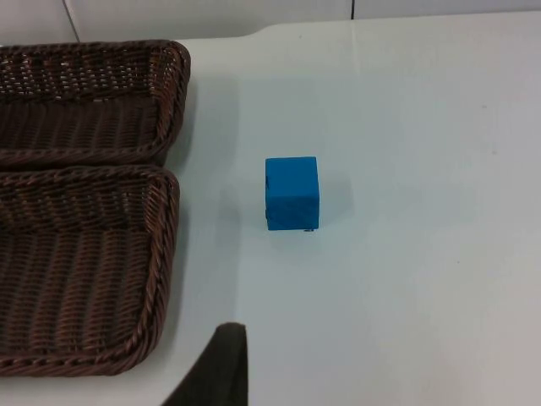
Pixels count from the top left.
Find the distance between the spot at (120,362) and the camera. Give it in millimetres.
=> approximately 349 mm
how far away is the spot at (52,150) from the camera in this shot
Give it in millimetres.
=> approximately 481 mm
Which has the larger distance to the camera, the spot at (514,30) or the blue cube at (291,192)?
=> the spot at (514,30)
